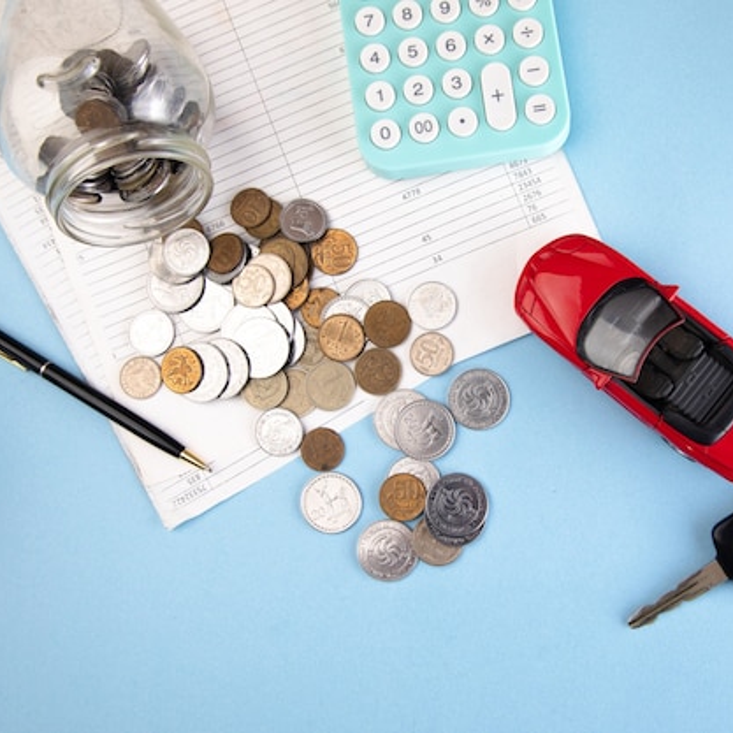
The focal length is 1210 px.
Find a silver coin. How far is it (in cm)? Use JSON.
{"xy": [456, 508], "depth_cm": 48.4}
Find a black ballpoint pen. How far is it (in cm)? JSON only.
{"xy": [64, 380], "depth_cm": 49.6}
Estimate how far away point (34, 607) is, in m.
0.503
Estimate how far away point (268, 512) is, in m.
0.496
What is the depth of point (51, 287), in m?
0.506
